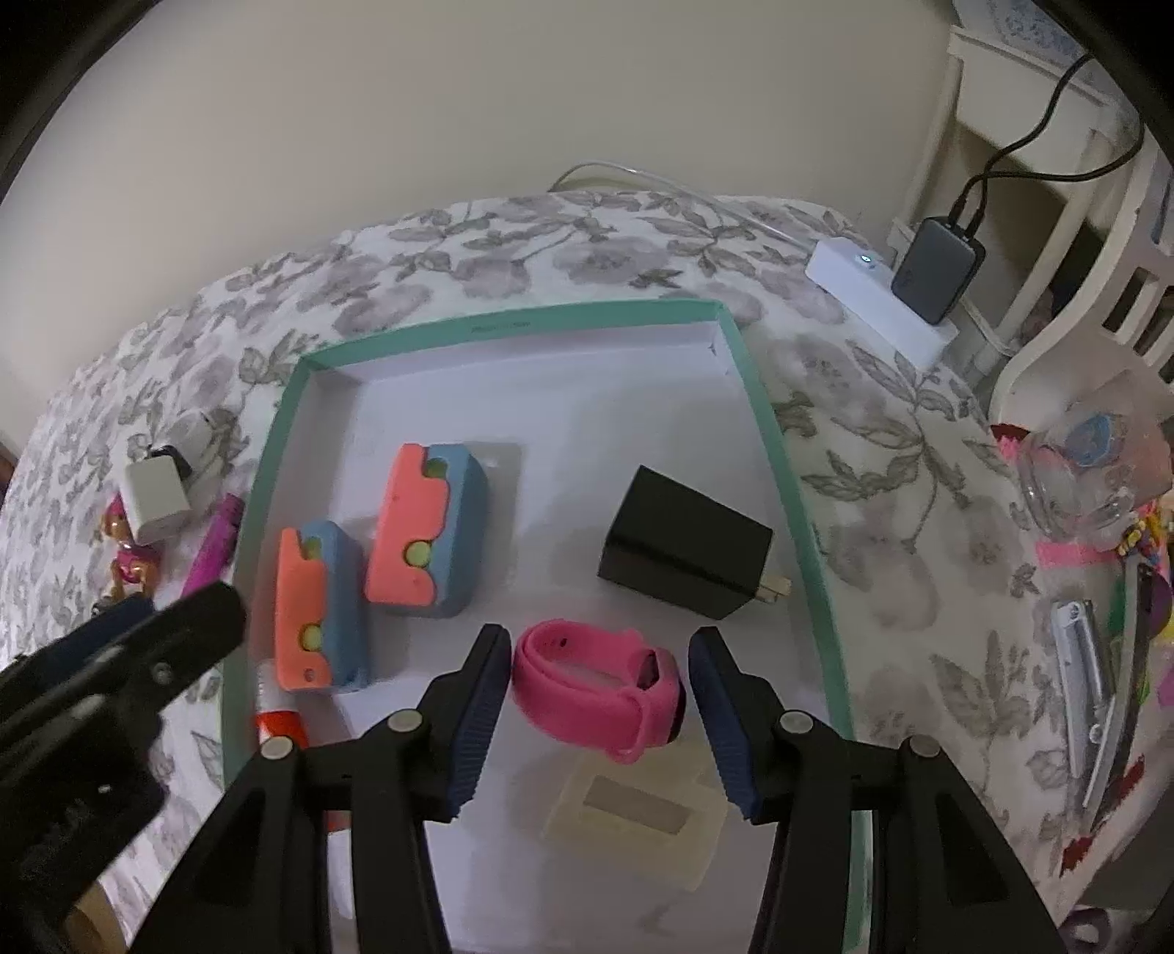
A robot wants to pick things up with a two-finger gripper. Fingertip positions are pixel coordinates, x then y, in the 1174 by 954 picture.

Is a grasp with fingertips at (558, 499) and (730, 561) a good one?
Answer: No

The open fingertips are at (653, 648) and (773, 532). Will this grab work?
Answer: Yes

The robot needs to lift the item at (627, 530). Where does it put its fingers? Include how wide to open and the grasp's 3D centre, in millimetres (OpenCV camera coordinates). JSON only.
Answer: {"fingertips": [[593, 529], [768, 589]], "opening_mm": 71, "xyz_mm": [32, 16, 167]}

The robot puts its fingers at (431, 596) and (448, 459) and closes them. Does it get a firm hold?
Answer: No

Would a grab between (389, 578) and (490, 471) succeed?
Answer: No

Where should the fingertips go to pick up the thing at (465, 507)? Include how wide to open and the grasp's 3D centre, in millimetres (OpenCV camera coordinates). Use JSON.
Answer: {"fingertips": [[374, 522], [512, 524]], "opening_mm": 63, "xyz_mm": [-66, 3, 182]}

